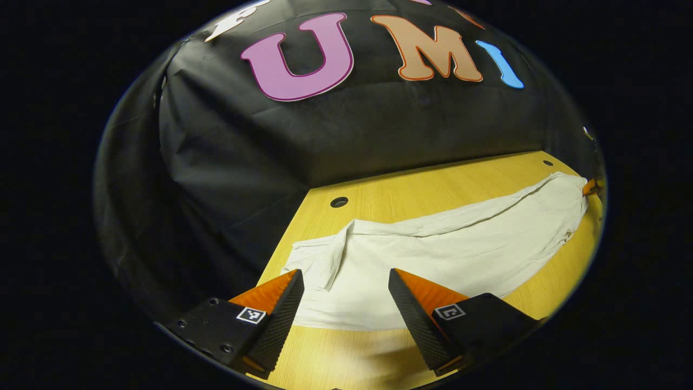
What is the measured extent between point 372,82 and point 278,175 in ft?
1.377

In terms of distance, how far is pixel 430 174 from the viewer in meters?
0.497

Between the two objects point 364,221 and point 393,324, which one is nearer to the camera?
point 393,324

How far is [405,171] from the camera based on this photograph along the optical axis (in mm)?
538

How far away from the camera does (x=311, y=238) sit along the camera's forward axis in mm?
380

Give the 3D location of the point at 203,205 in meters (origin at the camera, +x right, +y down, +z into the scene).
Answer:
(-0.525, 0.030, 0.483)

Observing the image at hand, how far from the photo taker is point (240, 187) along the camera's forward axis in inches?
20.23

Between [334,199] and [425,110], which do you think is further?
[334,199]

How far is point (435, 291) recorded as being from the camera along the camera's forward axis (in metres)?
0.091

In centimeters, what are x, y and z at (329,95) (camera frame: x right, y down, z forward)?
(-4.1, -29.4, 36.7)

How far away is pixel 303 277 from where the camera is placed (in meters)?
0.261

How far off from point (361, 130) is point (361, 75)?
177 millimetres

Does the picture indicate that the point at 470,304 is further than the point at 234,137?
No

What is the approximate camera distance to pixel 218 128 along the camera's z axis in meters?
0.385

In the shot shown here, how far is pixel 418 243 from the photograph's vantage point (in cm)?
26.2

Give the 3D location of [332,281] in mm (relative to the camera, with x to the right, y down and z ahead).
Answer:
(-20, 147, 240)

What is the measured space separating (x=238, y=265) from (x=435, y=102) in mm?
984

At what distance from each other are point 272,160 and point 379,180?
0.348 meters

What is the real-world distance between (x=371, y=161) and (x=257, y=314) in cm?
50.6

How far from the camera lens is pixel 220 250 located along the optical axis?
535 mm

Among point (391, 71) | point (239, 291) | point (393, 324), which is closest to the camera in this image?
point (393, 324)

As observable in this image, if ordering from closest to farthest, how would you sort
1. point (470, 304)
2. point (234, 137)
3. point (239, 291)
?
point (470, 304) → point (234, 137) → point (239, 291)

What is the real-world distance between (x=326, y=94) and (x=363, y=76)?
109 mm
